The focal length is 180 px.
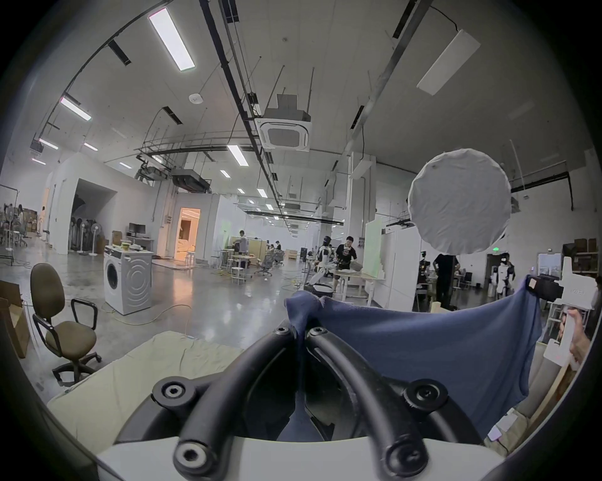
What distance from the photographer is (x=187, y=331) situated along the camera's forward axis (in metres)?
1.724

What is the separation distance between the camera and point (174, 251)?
20.276 feet

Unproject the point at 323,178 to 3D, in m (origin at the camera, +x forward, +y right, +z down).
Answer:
(8.327, 1.088, -3.092)

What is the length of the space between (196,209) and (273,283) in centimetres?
445.8

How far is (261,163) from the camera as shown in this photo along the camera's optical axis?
496.4 cm

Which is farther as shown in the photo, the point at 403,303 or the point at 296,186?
the point at 296,186

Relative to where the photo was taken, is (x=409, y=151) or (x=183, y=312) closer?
(x=183, y=312)

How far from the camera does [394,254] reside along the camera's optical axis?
344.4 cm

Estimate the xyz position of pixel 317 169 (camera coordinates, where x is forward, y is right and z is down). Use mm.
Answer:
(7909, 765, -3361)

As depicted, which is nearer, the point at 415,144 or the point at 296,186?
the point at 415,144

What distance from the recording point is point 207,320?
86.71 inches

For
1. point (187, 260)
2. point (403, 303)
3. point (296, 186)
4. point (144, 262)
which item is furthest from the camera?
point (296, 186)

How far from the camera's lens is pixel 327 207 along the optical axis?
25.971 ft

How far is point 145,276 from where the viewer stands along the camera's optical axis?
5.973 feet

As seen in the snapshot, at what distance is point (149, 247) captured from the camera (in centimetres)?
541.8

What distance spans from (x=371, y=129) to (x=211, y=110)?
17.066 ft

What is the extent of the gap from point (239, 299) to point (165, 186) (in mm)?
6007

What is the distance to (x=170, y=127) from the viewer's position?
4.739 meters

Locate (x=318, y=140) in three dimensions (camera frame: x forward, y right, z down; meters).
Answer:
(5.851, 0.632, -3.706)

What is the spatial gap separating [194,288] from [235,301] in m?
1.200

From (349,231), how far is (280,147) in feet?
11.910

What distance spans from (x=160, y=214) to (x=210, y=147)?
148.16 inches

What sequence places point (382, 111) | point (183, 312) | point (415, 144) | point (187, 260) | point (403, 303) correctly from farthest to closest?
point (187, 260), point (415, 144), point (382, 111), point (403, 303), point (183, 312)
